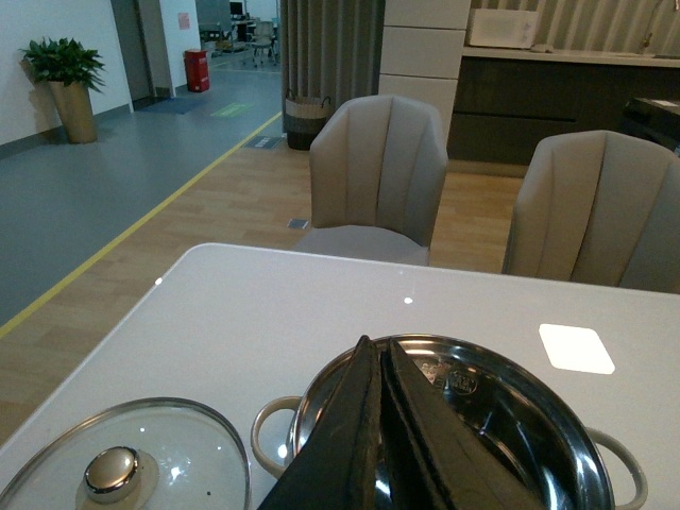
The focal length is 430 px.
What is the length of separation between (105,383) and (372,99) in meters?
1.278

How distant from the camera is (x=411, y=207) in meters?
1.489

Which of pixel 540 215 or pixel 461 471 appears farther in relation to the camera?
pixel 540 215

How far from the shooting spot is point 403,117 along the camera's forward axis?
57.29 inches

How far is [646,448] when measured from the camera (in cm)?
48.8

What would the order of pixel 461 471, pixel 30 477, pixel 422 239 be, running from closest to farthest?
pixel 461 471, pixel 30 477, pixel 422 239

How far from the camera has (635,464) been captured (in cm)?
34.5

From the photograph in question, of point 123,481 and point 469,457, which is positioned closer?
point 469,457

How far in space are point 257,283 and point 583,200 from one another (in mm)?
925

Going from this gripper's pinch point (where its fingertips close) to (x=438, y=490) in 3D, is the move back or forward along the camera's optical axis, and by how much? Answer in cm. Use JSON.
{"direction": "back", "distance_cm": 4.1}

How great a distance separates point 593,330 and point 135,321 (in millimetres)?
725

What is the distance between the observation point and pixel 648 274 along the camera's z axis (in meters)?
1.131

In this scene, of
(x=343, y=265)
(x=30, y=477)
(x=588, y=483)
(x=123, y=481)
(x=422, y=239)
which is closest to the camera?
(x=588, y=483)

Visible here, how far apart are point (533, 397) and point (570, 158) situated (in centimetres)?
95.0

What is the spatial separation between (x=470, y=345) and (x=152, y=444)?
14.29 inches

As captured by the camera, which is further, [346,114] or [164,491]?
[346,114]

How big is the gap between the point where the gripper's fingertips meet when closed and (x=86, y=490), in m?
0.396

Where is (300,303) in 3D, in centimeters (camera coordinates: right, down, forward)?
(-6.5, 6.9, 71.5)

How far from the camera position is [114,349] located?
60.8 centimetres

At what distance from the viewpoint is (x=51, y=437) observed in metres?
0.480

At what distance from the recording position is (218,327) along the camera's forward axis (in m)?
0.656

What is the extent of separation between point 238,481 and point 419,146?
1226 mm

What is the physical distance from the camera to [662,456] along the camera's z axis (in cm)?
47.9

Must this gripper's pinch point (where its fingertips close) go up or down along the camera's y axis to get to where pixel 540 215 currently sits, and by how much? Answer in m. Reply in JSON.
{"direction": "up", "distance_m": 0.146}

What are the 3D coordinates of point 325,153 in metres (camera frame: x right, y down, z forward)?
(-0.046, -0.374, 1.467)

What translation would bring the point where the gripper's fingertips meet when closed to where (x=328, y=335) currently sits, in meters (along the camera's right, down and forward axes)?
(-0.024, 0.090, 0.547)

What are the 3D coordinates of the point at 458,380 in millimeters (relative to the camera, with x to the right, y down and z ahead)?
(117, 116, 414)
